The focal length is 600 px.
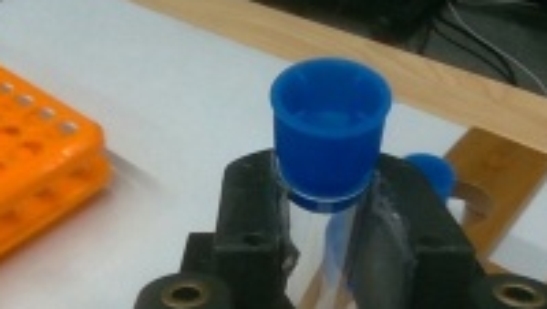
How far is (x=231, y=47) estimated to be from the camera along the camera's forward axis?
48.5 cm

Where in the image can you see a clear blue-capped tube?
(332,138)

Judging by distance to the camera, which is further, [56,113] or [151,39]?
[151,39]

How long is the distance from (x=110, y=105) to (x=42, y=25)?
162 millimetres

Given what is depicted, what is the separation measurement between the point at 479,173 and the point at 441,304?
0.521ft

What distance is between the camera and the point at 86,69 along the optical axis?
46.6 cm

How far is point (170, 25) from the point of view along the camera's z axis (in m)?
0.52

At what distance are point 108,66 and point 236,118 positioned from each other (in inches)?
5.16

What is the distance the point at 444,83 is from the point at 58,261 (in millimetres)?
314

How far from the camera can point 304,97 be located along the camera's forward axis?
0.243ft

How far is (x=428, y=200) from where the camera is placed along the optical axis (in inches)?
3.31

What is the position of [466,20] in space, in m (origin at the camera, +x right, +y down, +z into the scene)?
(0.601, -0.418, 1.885)

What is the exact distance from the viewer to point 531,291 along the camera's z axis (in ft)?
0.23

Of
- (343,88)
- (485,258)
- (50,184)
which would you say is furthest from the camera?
(50,184)

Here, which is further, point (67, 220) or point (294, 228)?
point (67, 220)

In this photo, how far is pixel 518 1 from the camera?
6.474 ft

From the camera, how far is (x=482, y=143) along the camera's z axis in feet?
0.78

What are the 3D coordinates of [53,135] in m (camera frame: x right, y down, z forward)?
(-0.122, -0.010, 0.326)
